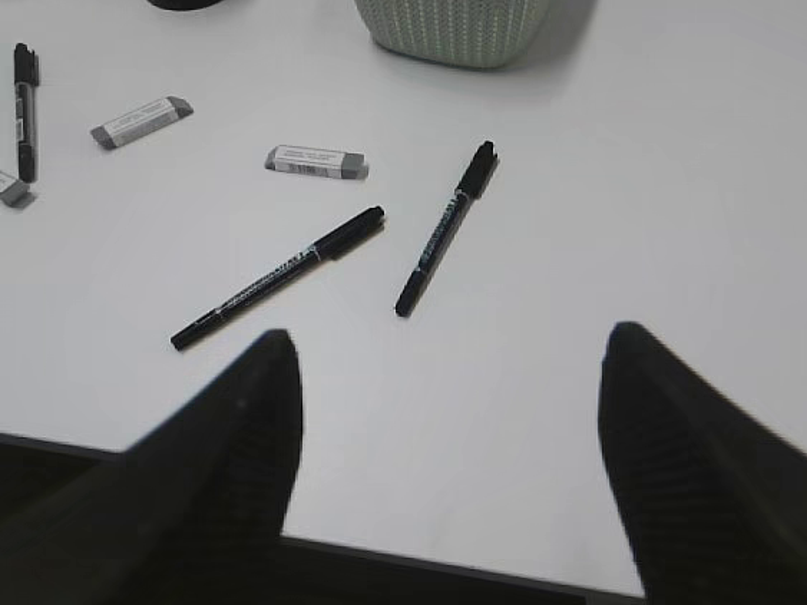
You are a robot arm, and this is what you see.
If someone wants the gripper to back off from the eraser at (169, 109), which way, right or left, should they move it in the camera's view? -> right
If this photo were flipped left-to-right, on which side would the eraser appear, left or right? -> right
